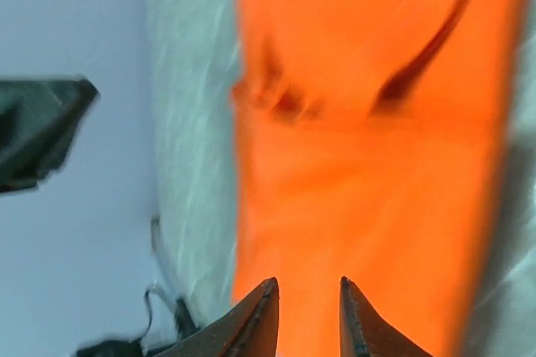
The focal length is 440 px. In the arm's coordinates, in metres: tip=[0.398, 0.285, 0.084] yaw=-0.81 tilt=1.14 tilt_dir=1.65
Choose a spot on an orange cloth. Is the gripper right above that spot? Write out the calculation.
Orange cloth: at (373, 92)
Spot straight below the gripper: (421, 264)
Error right in the picture ~ -0.027 m
Error up in the picture ~ 0.066 m
Picture right, in the arm's axes = (cos(yaw), sin(yaw)) = (cos(-0.81), sin(-0.81)) = (0.689, -0.724)
Picture up, in the arm's axes = (-sin(yaw), cos(yaw)) = (0.724, 0.689)
Move = error right * picture right + error up * picture up = -0.027 * (0.689, -0.724) + 0.066 * (0.724, 0.689) = (0.029, 0.065) m
New position = tip + move = (0.398, 0.285) + (0.029, 0.065) = (0.427, 0.350) m
Distance to move = sqrt(0.029**2 + 0.065**2) = 0.071 m
Lined up (within 0.02 m)? 0.071 >= 0.02, so no
